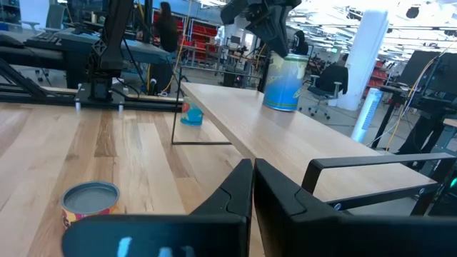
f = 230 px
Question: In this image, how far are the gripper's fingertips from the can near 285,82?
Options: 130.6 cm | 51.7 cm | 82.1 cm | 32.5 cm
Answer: 32.5 cm

